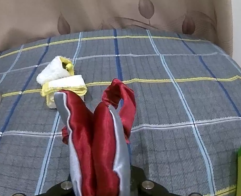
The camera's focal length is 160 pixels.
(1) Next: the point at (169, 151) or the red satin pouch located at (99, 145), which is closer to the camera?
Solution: The red satin pouch located at (99, 145)
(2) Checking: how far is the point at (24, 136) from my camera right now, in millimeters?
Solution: 210 mm
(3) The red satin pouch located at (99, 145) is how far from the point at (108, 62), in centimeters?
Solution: 30.2 cm
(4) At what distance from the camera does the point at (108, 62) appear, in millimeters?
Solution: 356 mm
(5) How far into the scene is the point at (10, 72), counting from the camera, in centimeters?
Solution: 36.7 cm
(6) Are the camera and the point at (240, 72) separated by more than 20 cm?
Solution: Yes
